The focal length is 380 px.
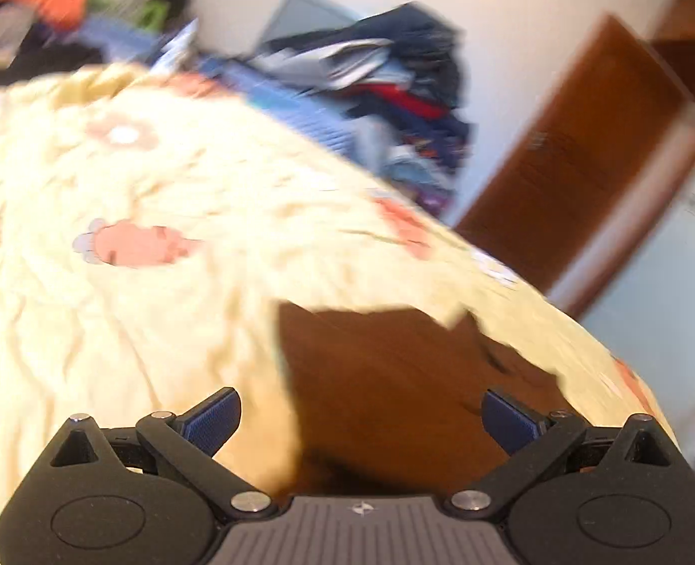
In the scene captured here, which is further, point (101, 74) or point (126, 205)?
point (101, 74)

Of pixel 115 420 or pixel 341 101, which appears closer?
pixel 115 420

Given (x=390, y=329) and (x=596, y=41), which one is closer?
(x=390, y=329)

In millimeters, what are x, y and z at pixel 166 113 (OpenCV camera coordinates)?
(-244, -230, 428)

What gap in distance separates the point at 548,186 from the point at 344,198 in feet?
7.369

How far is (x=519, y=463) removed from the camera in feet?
0.223

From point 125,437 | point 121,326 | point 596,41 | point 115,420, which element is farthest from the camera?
point 596,41

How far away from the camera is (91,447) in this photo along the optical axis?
0.069 m

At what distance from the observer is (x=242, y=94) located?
0.802 m

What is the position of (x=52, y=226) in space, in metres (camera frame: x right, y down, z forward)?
(-0.207, -0.042, 0.201)

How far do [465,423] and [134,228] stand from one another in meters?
0.291

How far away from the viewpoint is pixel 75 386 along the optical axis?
143mm

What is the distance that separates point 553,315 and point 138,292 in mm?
647

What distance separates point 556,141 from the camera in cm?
206.7

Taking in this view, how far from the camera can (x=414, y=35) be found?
1628mm

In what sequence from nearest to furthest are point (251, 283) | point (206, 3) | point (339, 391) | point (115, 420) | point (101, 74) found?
point (115, 420), point (339, 391), point (251, 283), point (101, 74), point (206, 3)

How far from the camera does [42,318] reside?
0.155 m

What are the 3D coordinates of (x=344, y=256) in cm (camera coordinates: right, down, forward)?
(-0.3, -2.6, 37.6)

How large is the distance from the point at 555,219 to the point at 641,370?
1604mm

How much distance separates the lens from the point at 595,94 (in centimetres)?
184.4

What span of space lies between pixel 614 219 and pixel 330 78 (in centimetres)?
209.7

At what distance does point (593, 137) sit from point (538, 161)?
1.514ft

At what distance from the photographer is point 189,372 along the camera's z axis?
0.189 m
